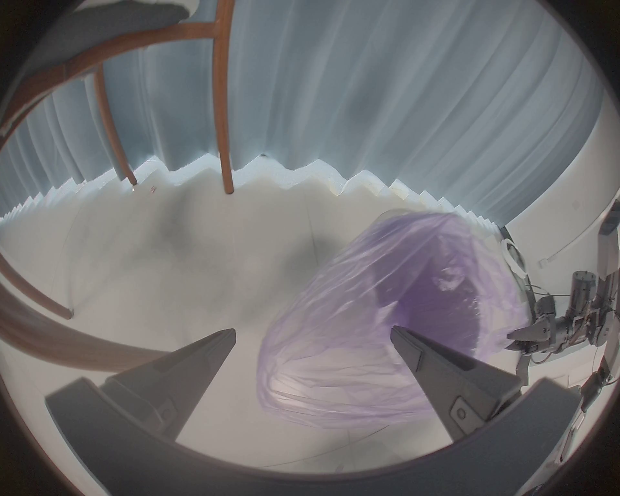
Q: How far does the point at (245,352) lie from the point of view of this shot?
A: About 27.0 centimetres
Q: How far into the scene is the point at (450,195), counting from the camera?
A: About 73.3 centimetres
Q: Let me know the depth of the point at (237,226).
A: About 39.2 centimetres
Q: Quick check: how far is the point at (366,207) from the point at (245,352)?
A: About 56.8 centimetres
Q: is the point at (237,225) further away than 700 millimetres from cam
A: No
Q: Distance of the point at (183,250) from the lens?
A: About 31.9 centimetres
